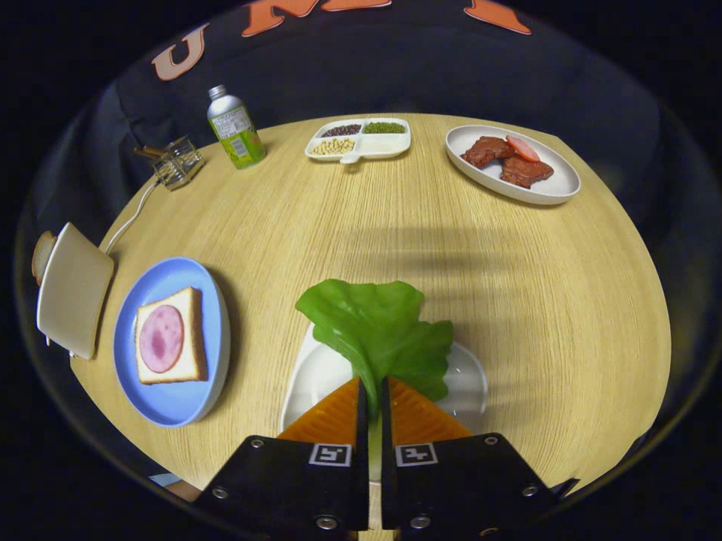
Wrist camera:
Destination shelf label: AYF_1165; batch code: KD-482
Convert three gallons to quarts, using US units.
Three US gallons is equal to 12 quarts.
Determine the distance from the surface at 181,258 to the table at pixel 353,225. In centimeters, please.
19 centimeters
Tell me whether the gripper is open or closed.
The gripper is closed, with the leafy green item pinched between its fingers.
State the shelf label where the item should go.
The item should go to the shelf labelled AYF_1165.
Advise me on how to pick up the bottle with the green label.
Grip it gently around the middle of its body and keep it upright as you lift.
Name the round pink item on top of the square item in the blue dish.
It looks like a slice of ham or similar sandwich meat.
